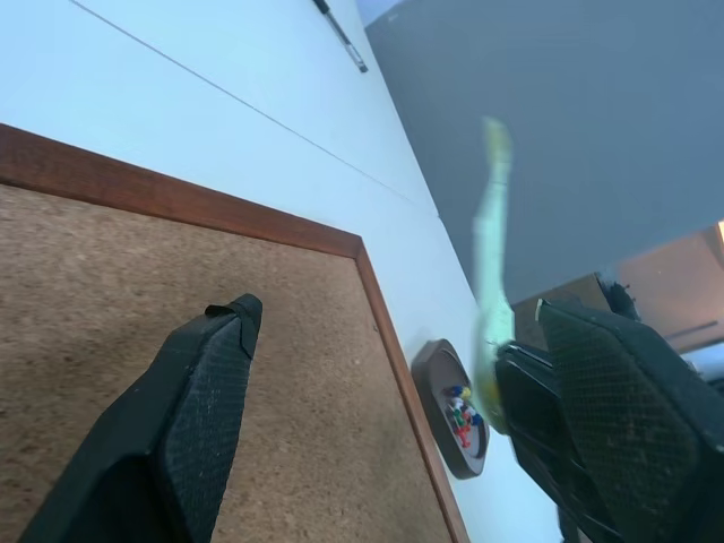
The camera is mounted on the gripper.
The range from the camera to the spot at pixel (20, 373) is 9.8 centimeters.
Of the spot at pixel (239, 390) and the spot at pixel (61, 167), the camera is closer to the spot at pixel (239, 390).
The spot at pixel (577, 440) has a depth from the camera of 8.7 centimeters.
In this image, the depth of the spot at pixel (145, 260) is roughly 14.0 centimeters.
